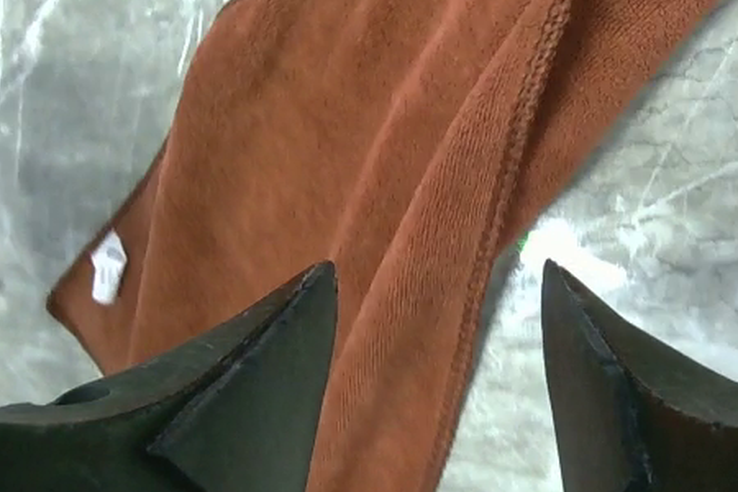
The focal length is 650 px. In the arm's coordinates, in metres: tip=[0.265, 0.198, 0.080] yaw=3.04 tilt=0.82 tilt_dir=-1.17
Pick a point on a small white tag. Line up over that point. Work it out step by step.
Small white tag: pixel (109, 258)
Where the gripper would land: (544, 225)
Offset right in the picture: about -0.216 m
Offset up in the picture: about -0.036 m
Picture right, in the arm's axes = (cos(yaw), sin(yaw)) = (cos(3.04), sin(3.04)) = (-0.995, 0.101)
Picture up, in the arm's axes = (-sin(yaw), cos(yaw)) = (-0.101, -0.995)
Move = offset right * picture right + offset up * picture up = -0.216 * (-0.995, 0.101) + (-0.036) * (-0.101, -0.995) = (0.219, 0.014) m
Goal = tip + move = (0.265, 0.198) + (0.219, 0.014) = (0.484, 0.212) m
Length of the move = sqrt(0.219^2 + 0.014^2) = 0.219 m
Lined up before moving (within 0.02 m)? 0.219 >= 0.02, so no
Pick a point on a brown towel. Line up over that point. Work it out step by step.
Brown towel: pixel (407, 82)
Where the gripper would land: (544, 225)
Offset right in the picture: about -0.048 m
Offset up in the picture: about 0.045 m
Picture right, in the arm's axes = (cos(yaw), sin(yaw)) = (cos(3.04), sin(3.04)) = (-0.995, 0.101)
Picture up, in the arm's axes = (-sin(yaw), cos(yaw)) = (-0.101, -0.995)
Move = offset right * picture right + offset up * picture up = -0.048 * (-0.995, 0.101) + 0.045 * (-0.101, -0.995) = (0.043, -0.050) m
Goal = tip + move = (0.265, 0.198) + (0.043, -0.050) = (0.308, 0.148) m
Length of the move = sqrt(0.043^2 + (-0.050)^2) = 0.066 m
Lined up before moving (within 0.02 m)? 0.066 >= 0.02, so no
